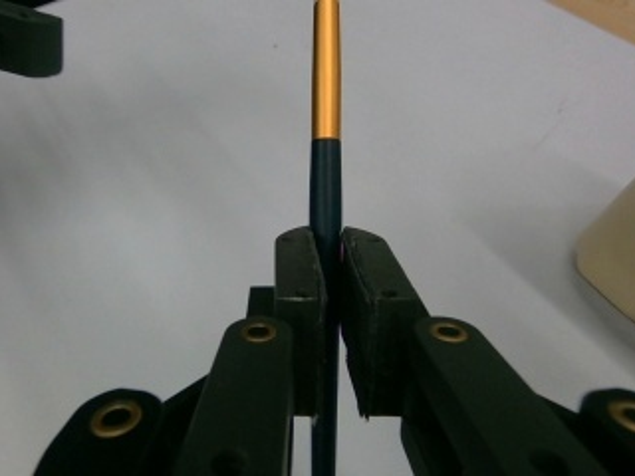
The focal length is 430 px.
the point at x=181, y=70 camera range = 31.6 centimeters.
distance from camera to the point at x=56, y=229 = 24.0 centimeters.
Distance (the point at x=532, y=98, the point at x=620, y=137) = 5.7 centimeters.
